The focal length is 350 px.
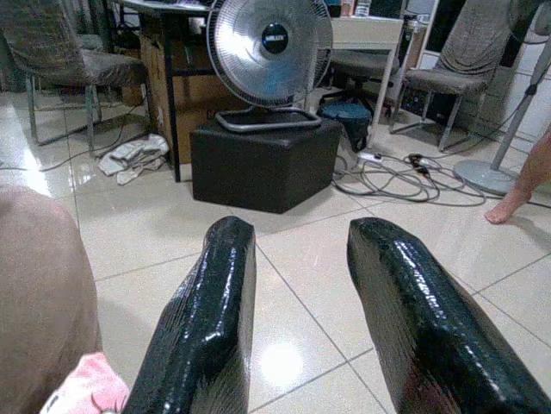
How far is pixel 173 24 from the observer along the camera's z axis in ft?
4.306

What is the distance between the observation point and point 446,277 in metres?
0.066

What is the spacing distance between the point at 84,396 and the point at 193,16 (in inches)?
48.22

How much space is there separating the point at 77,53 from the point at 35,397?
144.0 cm

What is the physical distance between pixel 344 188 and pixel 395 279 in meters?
1.550

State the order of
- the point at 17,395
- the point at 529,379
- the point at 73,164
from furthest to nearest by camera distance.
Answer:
the point at 73,164 → the point at 17,395 → the point at 529,379

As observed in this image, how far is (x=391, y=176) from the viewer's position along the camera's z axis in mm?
1730

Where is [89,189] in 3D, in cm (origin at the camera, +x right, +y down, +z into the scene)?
(-77.2, -5.8, 145.5)

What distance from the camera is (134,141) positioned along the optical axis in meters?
1.673

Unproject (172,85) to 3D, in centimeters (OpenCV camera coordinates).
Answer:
(-40.0, -45.6, 136.4)

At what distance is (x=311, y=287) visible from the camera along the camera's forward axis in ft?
3.510

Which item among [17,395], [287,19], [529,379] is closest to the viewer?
[529,379]

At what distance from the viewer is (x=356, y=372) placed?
0.857 meters

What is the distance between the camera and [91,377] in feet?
1.501

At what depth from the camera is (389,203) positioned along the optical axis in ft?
4.964

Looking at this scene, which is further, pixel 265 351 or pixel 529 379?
pixel 265 351

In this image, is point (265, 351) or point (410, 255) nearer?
point (410, 255)

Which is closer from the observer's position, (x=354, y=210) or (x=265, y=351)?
(x=265, y=351)

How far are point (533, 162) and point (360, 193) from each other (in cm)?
64.1

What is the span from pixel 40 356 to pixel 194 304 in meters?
0.540

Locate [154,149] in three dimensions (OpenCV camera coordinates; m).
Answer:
(-0.549, -0.243, 1.594)

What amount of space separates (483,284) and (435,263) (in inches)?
49.88

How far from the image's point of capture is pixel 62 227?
67.0cm
